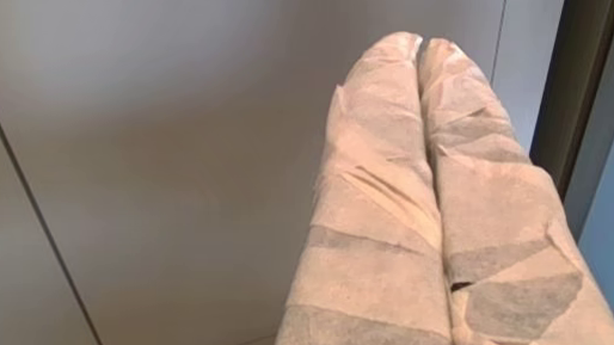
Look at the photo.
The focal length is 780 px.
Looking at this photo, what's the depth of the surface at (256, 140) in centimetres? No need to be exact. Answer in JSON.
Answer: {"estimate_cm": 73}
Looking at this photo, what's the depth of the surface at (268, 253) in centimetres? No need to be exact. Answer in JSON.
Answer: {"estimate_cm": 87}
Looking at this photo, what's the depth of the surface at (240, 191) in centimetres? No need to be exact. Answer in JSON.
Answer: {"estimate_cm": 77}
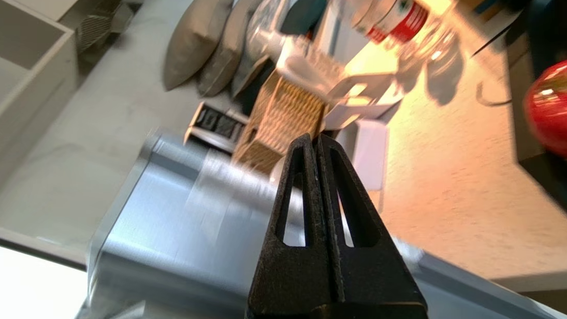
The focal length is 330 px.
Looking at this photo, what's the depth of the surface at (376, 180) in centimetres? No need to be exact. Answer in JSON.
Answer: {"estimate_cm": 52}
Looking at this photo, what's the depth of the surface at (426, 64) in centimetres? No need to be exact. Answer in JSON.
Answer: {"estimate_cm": 54}
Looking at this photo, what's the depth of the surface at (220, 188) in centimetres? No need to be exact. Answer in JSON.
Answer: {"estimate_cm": 17}
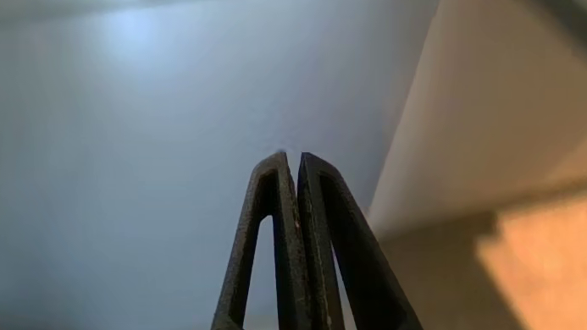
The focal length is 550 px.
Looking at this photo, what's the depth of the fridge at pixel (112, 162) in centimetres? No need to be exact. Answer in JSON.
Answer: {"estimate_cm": 61}
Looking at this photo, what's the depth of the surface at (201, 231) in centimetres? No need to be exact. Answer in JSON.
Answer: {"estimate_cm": 77}
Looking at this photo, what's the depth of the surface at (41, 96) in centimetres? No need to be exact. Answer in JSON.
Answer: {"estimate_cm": 51}
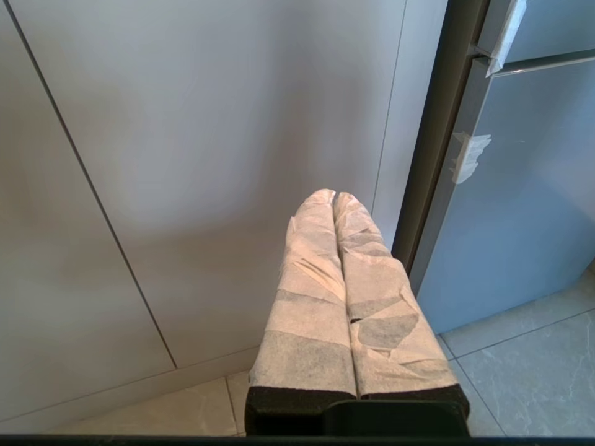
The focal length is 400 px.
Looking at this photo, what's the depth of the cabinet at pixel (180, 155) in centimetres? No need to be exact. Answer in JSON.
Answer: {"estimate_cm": 55}
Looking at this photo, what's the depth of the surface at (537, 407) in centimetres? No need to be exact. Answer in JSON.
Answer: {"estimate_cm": 100}
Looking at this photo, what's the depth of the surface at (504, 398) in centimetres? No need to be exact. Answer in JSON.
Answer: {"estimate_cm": 101}
